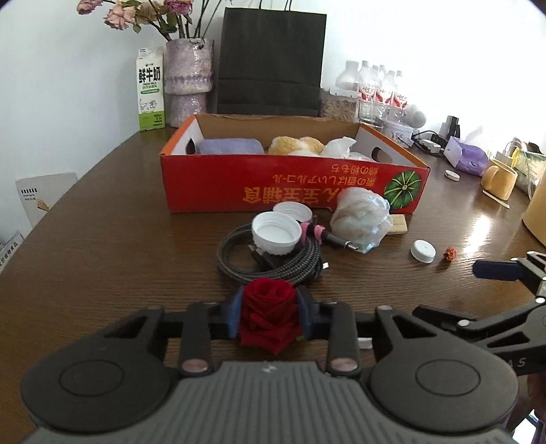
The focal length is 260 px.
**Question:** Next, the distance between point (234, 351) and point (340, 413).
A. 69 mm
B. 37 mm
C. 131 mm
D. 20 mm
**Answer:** C.

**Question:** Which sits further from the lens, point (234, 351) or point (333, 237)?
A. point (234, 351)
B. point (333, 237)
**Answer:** B.

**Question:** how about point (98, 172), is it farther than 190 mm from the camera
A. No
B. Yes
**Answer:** B.

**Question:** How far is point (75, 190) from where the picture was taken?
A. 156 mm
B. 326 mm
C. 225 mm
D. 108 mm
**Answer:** B.

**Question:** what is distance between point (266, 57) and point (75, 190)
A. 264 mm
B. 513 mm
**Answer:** B.

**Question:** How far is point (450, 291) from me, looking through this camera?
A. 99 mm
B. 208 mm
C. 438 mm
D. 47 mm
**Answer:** B.

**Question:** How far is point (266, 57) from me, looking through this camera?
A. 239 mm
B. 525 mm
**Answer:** B.

